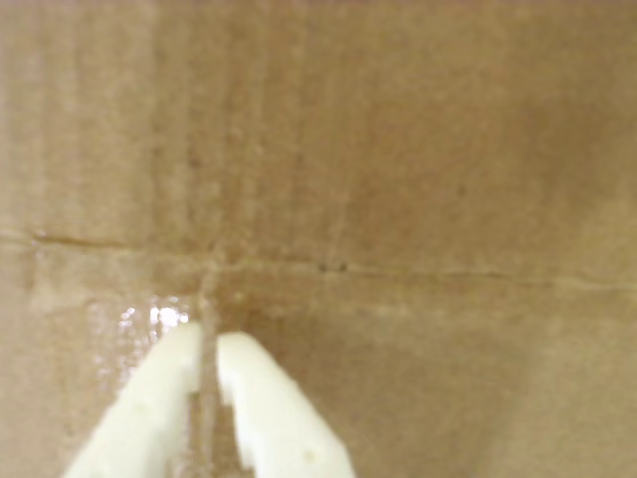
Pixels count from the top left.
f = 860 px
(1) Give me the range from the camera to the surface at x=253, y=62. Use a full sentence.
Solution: From the lens, the surface at x=253, y=62 is about 4 in away.
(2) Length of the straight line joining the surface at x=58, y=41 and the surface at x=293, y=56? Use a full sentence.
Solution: distance from the surface at x=58, y=41 to the surface at x=293, y=56 is roughly 1 in
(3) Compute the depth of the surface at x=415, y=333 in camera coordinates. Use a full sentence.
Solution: Relative to the camera, the surface at x=415, y=333 sits at a depth of 4 in.
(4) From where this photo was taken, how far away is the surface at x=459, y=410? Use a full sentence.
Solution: The distance between the lens and the surface at x=459, y=410 is 5 in.
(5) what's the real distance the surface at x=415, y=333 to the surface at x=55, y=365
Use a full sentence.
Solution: A string stretched from the surface at x=415, y=333 to the surface at x=55, y=365 would measure 2 in.
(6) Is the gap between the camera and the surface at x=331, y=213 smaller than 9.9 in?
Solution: yes
